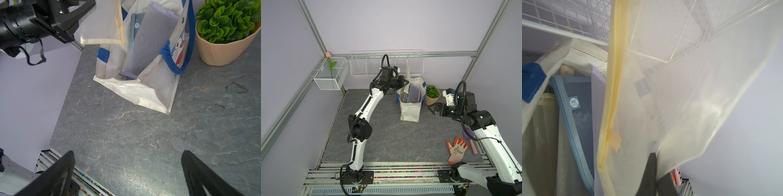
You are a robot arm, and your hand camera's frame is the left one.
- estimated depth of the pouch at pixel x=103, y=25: 21.1 cm
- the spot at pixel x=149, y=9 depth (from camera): 32.3 cm
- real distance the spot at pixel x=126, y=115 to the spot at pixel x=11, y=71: 63.1 cm
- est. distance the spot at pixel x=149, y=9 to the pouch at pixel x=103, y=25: 19.3 cm
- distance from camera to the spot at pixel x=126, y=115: 47.2 cm
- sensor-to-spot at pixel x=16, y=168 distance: 32.1 cm
